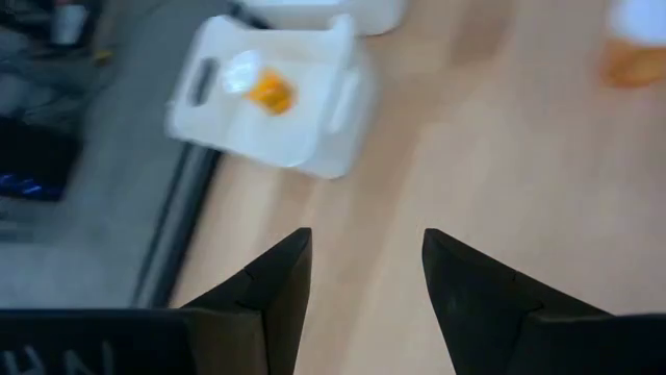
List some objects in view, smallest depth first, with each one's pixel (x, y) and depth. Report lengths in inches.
1. orange pill bottle: [635, 51], 8.3 in
2. orange pill bottle: [247, 75], 13.2 in
3. white plastic bin: [330, 70], 14.7 in

